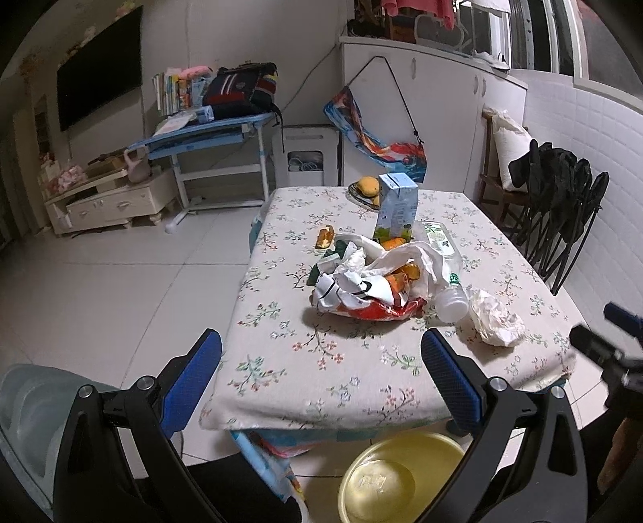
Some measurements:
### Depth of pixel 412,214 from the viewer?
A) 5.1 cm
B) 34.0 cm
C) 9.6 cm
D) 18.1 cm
B

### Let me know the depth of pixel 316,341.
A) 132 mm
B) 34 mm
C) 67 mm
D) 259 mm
D

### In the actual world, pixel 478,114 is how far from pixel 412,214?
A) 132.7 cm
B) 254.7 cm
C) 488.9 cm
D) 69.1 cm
A

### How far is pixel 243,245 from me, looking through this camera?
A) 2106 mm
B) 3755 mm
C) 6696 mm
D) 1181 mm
D

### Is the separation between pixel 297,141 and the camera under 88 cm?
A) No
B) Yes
A

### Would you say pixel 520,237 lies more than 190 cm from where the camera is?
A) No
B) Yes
A

